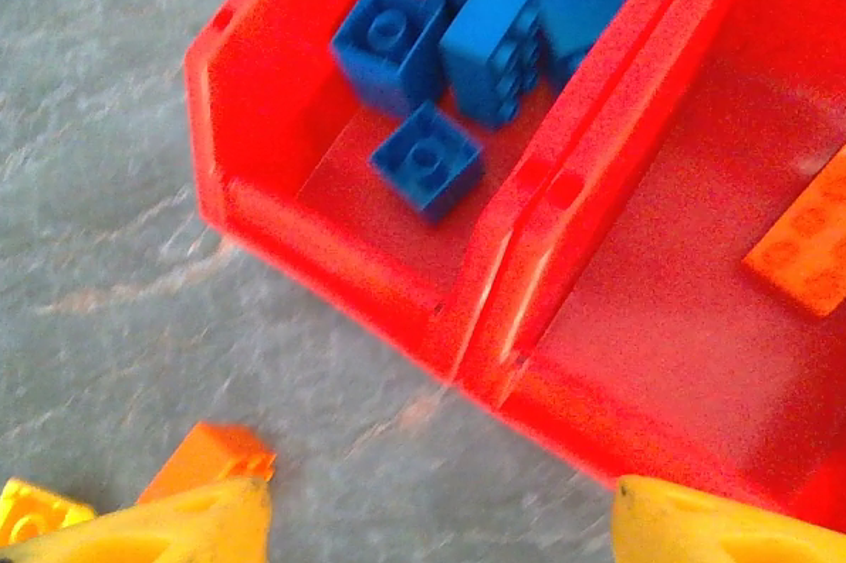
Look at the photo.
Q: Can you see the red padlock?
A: no
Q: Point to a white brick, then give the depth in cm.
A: no white brick in view
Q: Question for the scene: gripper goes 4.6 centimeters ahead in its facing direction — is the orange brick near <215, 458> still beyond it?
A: yes
